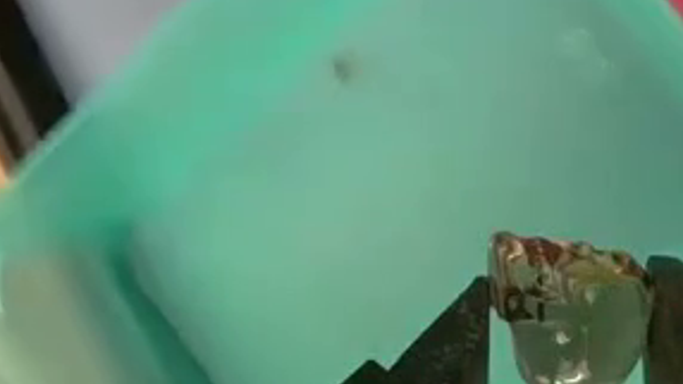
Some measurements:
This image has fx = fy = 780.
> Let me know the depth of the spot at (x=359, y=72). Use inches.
about 9.1 inches
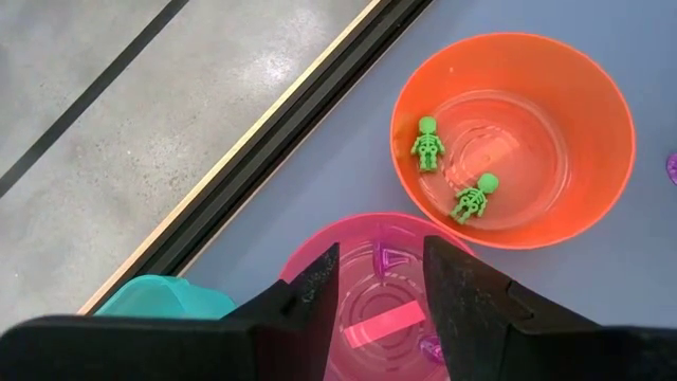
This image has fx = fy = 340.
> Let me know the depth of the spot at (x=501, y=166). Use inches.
about 8.4 inches
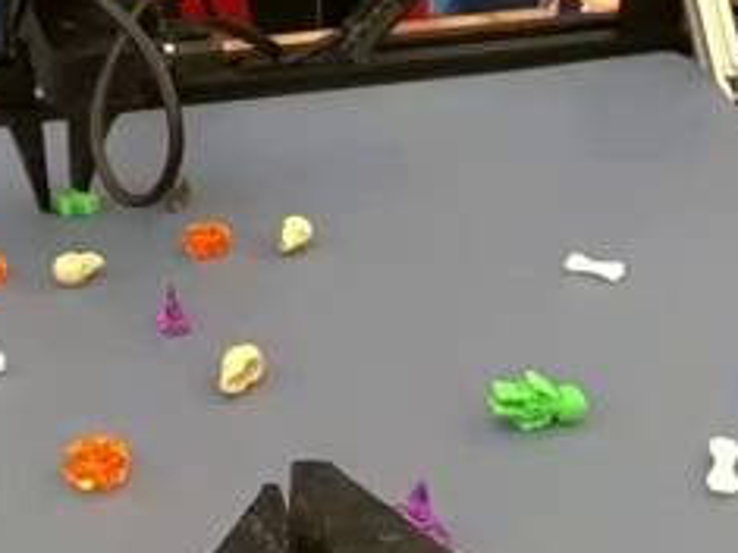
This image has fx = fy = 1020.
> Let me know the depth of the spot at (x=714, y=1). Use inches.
about 29.5 inches
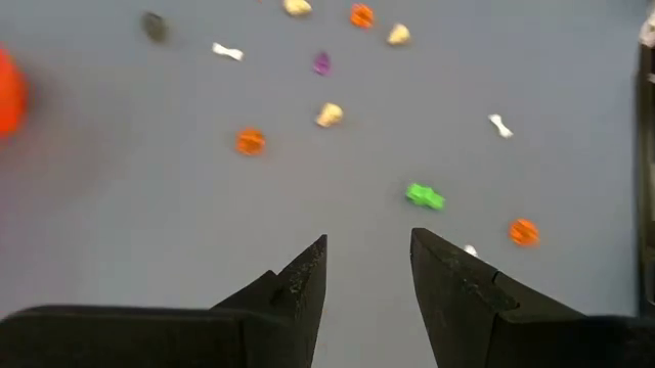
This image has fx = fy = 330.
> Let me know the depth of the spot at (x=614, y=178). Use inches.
about 13.6 inches
